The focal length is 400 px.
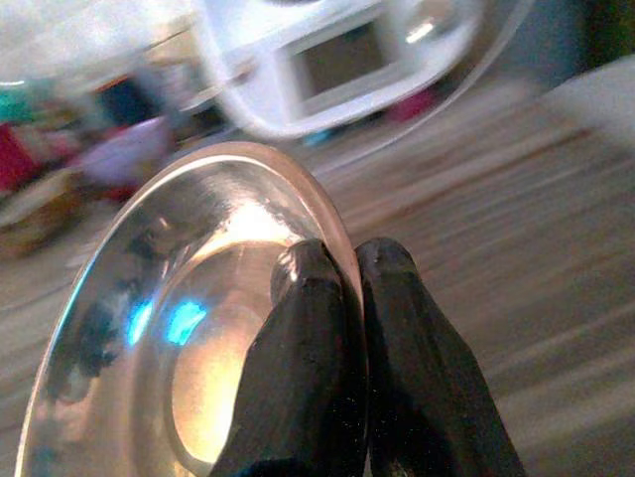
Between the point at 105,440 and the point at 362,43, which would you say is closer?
the point at 105,440

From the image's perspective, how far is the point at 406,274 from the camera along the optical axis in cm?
7.7

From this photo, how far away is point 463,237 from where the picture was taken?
200 millimetres

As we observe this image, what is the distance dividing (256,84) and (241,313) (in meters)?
0.30

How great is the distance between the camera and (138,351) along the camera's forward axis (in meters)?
0.17

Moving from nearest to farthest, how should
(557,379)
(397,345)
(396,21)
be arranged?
(397,345), (557,379), (396,21)

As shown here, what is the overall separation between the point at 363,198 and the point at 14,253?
1.580 feet

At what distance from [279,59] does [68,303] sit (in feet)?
1.00

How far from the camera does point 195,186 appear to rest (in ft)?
0.50

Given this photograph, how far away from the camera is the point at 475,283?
0.17 meters

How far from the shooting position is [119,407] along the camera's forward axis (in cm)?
16.2

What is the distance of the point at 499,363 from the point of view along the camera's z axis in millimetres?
140

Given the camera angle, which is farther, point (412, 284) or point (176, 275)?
point (176, 275)

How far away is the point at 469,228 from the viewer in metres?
0.20

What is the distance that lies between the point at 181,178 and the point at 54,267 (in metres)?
0.37

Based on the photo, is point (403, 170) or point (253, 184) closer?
point (253, 184)

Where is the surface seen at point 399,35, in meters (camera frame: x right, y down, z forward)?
(0.075, -0.173, 0.351)

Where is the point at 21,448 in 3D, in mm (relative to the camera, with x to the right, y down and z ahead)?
(-109, 81, 150)

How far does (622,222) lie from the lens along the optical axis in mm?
166

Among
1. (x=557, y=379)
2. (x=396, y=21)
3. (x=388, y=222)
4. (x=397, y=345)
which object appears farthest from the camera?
(x=396, y=21)

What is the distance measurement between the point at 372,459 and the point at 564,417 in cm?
8.4

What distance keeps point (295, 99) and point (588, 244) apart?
0.29 metres

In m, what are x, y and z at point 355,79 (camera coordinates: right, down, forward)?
(0.038, -0.138, 0.363)
